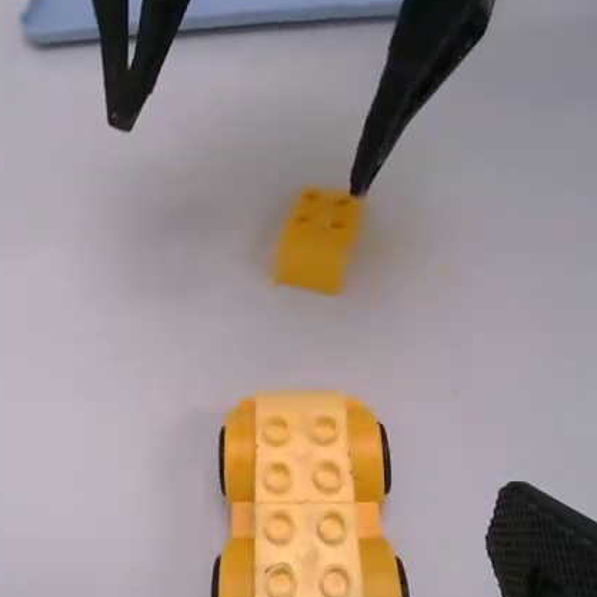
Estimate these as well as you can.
**Relative to the hand, does the car fall on the left or right?**
Right.

**Relative to the hand, does the block fall on the left or right?**
Right.

**Determine the axial distance between the fingertips and the block.**
18 cm.

**would 3 cm of forward travel leave the gripper short of the car**
Yes.

